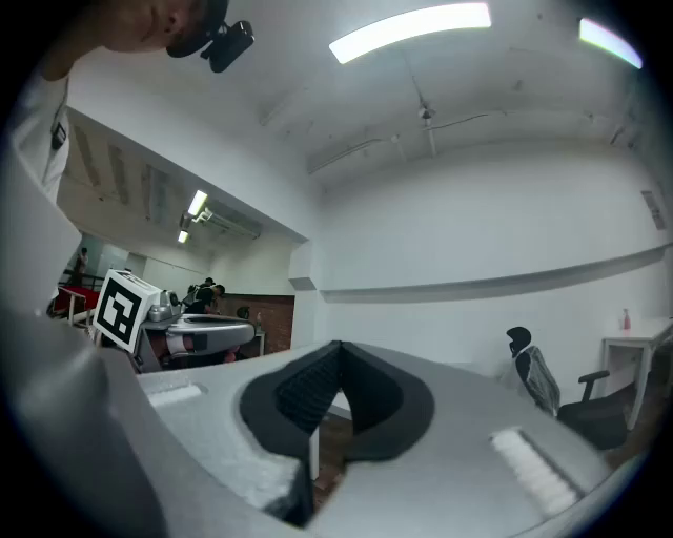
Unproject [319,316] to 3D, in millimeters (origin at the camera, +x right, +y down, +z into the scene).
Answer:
(-255, 617, 1874)

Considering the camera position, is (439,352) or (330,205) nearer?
(439,352)

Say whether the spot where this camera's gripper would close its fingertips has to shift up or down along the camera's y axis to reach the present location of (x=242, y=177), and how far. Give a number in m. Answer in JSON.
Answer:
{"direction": "up", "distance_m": 0.917}

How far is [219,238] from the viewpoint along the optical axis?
14.440ft

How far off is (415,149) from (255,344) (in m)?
3.949

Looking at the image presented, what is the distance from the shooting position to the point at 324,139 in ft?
5.797

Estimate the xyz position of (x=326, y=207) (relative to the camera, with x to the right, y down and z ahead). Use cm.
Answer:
(-20.4, -88.7, 230.2)

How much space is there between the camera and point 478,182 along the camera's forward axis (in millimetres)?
1200

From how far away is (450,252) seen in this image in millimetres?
1238

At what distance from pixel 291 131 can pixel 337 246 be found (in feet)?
5.402

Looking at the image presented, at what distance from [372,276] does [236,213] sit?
3.717 meters

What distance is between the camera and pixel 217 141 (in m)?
1.026

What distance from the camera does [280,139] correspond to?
1686 millimetres

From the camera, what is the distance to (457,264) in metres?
1.179

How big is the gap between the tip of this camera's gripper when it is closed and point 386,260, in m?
1.538

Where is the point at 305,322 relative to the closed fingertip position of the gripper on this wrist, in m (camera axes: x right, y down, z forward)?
(-0.422, 0.640, 1.776)

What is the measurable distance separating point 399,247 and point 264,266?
251.8 cm

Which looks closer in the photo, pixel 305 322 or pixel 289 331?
pixel 305 322

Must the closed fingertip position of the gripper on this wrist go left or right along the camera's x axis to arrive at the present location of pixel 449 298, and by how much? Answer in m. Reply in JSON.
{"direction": "right", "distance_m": 1.009}

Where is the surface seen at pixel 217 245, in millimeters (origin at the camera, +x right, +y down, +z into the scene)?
(-4528, -772, 4975)

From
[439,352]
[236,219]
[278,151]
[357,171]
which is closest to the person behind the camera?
[439,352]

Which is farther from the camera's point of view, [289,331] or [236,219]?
[236,219]

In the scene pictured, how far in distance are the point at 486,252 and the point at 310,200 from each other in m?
2.129

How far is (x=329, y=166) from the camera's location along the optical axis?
2.006 m

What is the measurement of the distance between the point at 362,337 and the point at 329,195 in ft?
6.743

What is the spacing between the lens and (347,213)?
2.035m

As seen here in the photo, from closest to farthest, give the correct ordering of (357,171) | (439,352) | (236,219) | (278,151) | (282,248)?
1. (439,352)
2. (278,151)
3. (357,171)
4. (282,248)
5. (236,219)
